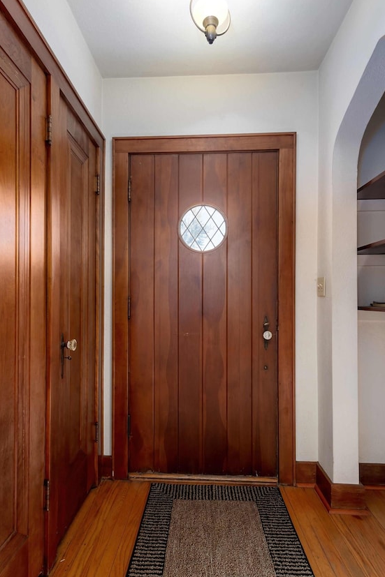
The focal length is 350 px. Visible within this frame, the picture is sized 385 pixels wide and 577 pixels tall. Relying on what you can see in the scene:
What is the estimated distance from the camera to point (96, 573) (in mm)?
1437

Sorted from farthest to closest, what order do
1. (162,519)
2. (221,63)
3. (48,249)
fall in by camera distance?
(221,63) → (162,519) → (48,249)

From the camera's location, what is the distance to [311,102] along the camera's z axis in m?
2.25

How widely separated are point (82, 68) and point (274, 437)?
241cm

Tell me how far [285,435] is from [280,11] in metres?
2.29

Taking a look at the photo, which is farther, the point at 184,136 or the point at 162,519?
the point at 184,136

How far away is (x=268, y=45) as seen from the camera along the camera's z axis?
200cm

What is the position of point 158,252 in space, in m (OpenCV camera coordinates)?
(-0.22, -0.23, 2.26)

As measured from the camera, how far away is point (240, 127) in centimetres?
224

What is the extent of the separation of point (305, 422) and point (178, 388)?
2.70ft

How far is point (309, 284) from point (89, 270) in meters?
1.35

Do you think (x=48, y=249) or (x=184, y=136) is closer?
(x=48, y=249)

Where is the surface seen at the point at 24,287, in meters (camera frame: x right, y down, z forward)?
(-0.64, 0.00, 1.32)

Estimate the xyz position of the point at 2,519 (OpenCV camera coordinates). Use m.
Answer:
(-0.65, 0.79, 1.16)

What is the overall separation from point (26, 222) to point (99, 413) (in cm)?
135

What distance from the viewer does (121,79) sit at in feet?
7.49

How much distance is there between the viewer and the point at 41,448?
142 cm

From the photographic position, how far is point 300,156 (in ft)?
7.36

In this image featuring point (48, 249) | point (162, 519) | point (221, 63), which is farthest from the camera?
point (221, 63)

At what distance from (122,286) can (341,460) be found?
1626 mm

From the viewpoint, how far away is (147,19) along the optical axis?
1.79 metres

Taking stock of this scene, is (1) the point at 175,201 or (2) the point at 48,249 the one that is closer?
(2) the point at 48,249

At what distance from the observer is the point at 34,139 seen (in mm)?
1388
